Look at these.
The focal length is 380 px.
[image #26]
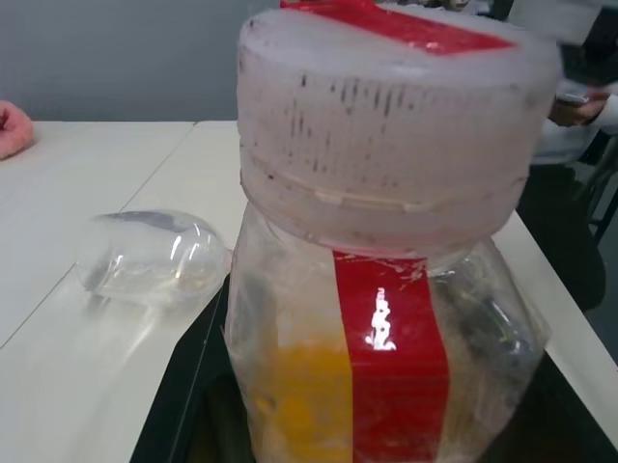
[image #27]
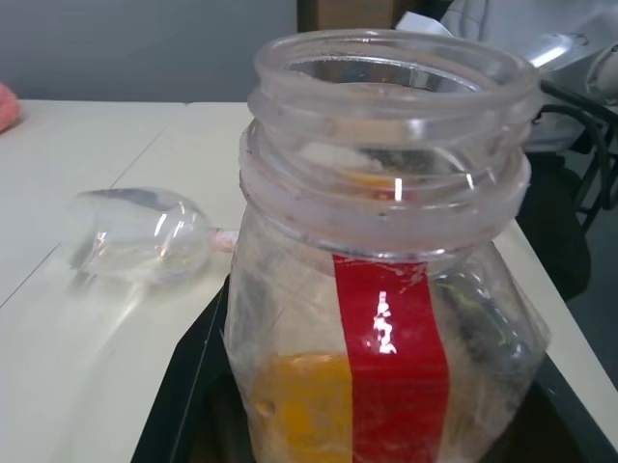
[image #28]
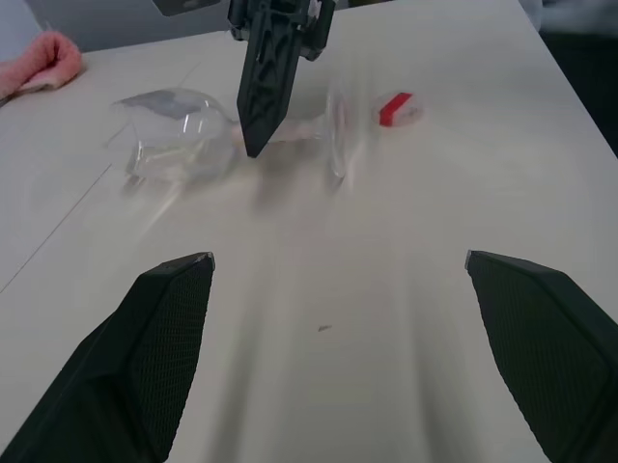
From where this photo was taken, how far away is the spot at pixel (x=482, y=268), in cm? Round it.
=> Depth: 10 cm.
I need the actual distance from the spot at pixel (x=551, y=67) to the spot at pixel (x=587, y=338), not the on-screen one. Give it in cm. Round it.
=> Looks like 35 cm.
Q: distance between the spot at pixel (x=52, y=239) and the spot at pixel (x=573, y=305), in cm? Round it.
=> Close to 34 cm.
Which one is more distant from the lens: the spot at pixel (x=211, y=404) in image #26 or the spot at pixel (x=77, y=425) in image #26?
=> The spot at pixel (x=77, y=425) in image #26 is the farther one.
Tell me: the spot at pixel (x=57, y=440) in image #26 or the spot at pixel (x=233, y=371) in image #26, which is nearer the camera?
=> The spot at pixel (x=233, y=371) in image #26 is nearer the lens.
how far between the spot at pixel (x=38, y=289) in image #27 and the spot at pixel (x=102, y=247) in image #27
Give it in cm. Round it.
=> About 6 cm, straight-line.
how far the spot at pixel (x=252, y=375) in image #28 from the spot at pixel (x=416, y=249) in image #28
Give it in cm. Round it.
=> Best guess: 11 cm.
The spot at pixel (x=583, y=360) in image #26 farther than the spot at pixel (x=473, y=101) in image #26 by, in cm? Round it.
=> It's 17 cm deeper.
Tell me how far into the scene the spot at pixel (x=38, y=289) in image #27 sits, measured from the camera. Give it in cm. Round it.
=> It's roughly 29 cm from the lens.
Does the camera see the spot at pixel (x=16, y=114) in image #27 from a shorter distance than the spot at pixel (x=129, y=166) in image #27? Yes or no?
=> No
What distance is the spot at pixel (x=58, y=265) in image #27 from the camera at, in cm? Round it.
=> It's roughly 31 cm from the lens.
